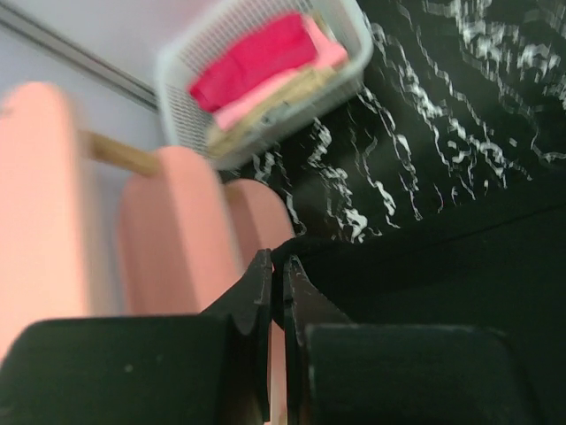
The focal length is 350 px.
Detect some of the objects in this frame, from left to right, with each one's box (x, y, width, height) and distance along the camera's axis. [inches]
white plastic basket: [157, 0, 216, 170]; 24.0 in
red folded cloth: [188, 12, 129, 100]; 21.2 in
beige folded cloth: [208, 66, 129, 92]; 17.8 in
pink folded cloth: [213, 15, 135, 116]; 18.9 in

